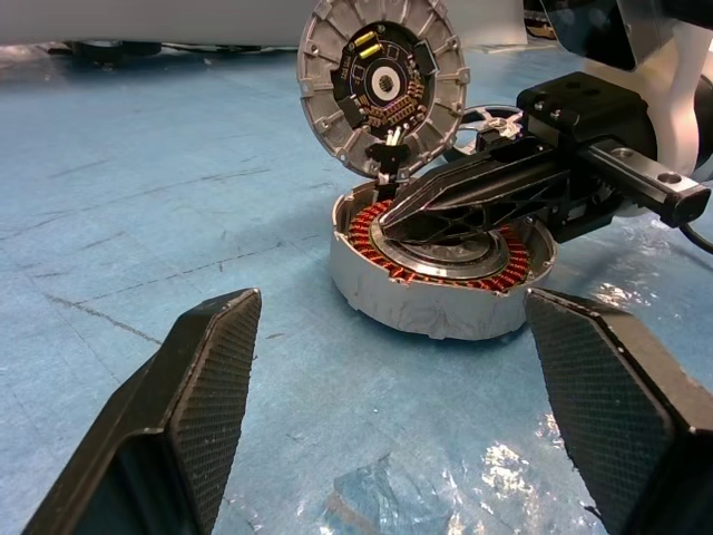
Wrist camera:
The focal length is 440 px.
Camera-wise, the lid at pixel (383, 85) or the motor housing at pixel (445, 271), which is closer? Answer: the motor housing
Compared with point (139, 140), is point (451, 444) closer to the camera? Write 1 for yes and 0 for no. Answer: 1
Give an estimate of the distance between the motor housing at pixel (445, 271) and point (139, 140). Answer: 26.4 cm
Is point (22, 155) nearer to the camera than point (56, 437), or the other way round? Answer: point (56, 437)
